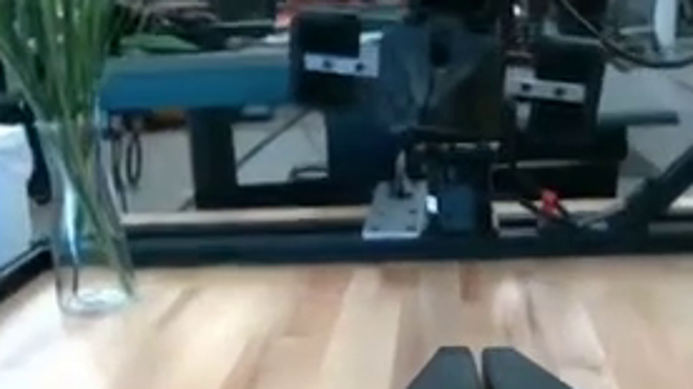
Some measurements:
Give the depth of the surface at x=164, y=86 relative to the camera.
105.6cm.
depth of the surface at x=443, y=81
44.7cm.
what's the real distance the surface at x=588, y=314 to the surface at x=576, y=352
6.2cm.
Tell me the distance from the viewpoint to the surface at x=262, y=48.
109.9cm.
